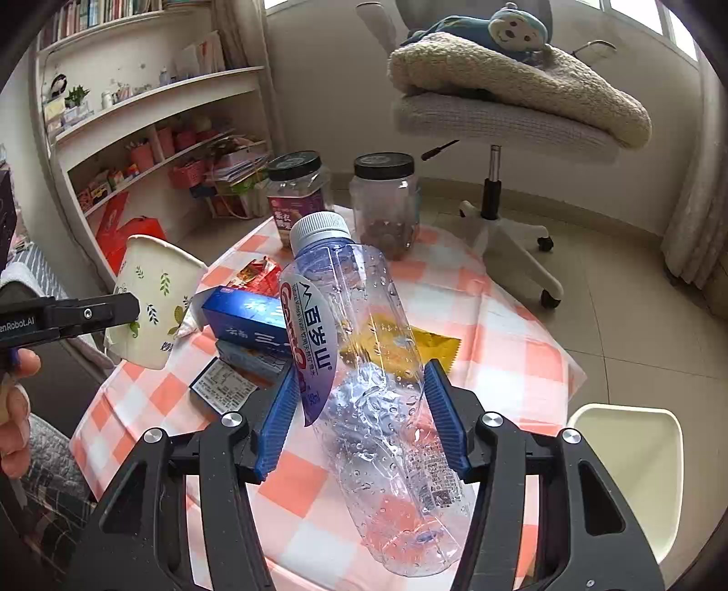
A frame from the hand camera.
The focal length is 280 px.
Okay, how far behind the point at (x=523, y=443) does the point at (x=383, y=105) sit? around 37.9 in
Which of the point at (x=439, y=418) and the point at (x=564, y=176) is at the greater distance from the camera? the point at (x=564, y=176)
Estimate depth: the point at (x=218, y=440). around 2.5 in
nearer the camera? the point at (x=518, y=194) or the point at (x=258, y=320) the point at (x=258, y=320)
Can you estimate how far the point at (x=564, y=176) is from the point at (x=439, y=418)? around 51.7 in
